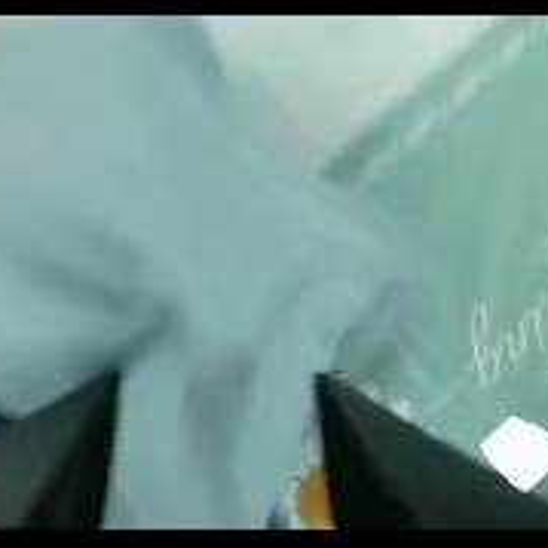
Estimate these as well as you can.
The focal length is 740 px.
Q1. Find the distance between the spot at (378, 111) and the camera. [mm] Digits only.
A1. 366

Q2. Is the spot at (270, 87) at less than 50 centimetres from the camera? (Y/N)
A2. Y

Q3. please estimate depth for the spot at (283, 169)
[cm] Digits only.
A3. 35.0

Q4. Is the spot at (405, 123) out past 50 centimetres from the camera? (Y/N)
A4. N

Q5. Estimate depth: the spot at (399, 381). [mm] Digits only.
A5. 371

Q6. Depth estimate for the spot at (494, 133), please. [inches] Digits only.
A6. 15.0

